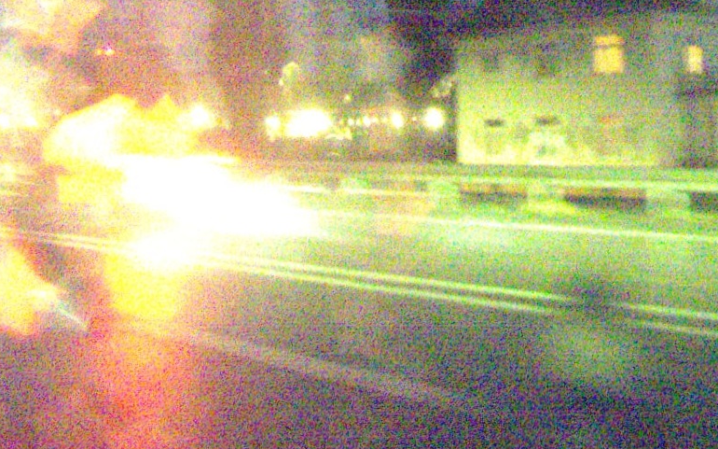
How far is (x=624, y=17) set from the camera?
3904 cm

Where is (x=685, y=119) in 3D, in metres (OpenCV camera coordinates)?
(14.58, -4.44, 40.23)

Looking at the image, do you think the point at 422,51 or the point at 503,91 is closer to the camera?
the point at 503,91

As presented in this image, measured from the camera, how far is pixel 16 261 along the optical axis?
1135 cm

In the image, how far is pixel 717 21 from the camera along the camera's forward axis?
1631 inches

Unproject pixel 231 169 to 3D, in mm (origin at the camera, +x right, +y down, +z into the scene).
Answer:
(-1855, -802, 13999)

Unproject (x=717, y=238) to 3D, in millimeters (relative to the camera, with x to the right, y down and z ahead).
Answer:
(4816, 191, 12227)

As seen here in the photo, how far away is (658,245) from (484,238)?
7.08 ft

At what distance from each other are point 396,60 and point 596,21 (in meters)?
30.2

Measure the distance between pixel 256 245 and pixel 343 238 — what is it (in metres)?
1.11

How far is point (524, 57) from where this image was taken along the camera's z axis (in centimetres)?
4447

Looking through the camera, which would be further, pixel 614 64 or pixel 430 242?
pixel 614 64

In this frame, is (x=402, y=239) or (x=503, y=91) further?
(x=503, y=91)

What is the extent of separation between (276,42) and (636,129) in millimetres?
36759

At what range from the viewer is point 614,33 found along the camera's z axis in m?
40.4

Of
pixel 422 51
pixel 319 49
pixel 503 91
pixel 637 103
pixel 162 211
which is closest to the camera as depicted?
pixel 162 211

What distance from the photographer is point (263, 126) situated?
61960mm

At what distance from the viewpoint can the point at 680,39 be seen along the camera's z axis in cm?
4024

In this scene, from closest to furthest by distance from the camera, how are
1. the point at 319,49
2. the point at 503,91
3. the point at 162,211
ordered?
the point at 162,211 → the point at 319,49 → the point at 503,91

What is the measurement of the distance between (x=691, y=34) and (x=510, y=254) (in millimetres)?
34552

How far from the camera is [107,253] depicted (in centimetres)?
1164

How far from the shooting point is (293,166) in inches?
700

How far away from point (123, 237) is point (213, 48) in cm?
5760
